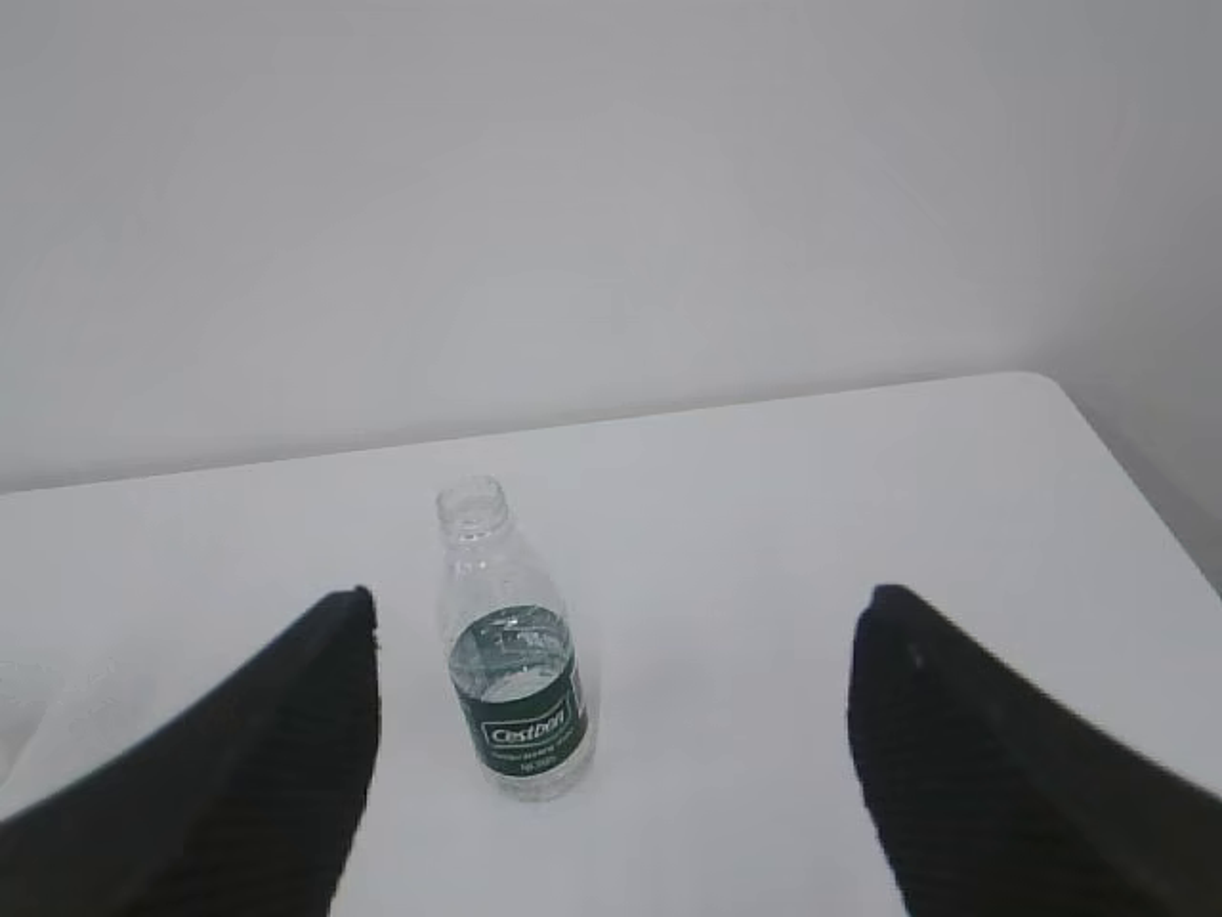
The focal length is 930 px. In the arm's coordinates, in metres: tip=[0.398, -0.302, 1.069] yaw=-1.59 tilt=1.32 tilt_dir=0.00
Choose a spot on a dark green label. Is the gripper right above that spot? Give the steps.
Dark green label: pixel (524, 736)
Where the gripper would land: below the image
Offset right in the image ≈ -0.056 m
Offset up in the image ≈ 0.171 m
Image right, in the arm's axes = (cos(yaw), sin(yaw)) = (cos(-1.59), sin(-1.59)) = (-0.019, -1.000)
Image up, in the arm's axes = (-sin(yaw), cos(yaw)) = (1.000, -0.019)
Move = offset right · image right + offset up · image up = -0.056 · (-0.019, -1.000) + 0.171 · (1.000, -0.019) = (0.172, 0.053) m
Goal = tip + move = (0.398, -0.302) + (0.172, 0.053) = (0.570, -0.249) m
Distance to move = √(0.172² + 0.053²) = 0.180 m
Lined up (within 0.02 m)? 0.180 ≥ 0.02, so no
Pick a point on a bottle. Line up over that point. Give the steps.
Bottle: pixel (510, 658)
Where the gripper would land: below the image
Offset right in the image ≈ -0.056 m
Offset up in the image ≈ 0.180 m
Image right, in the arm's axes = (cos(yaw), sin(yaw)) = (cos(-1.59), sin(-1.59)) = (-0.019, -1.000)
Image up, in the arm's axes = (-sin(yaw), cos(yaw)) = (1.000, -0.019)
Move = offset right · image right + offset up · image up = -0.056 · (-0.019, -1.000) + 0.180 · (1.000, -0.019) = (0.181, 0.053) m
Goal = tip + move = (0.398, -0.302) + (0.181, 0.053) = (0.579, -0.249) m
Distance to move = √(0.181² + 0.053²) = 0.189 m
Lined up before the move (within 0.02 m)? 0.189 ≥ 0.02, so no
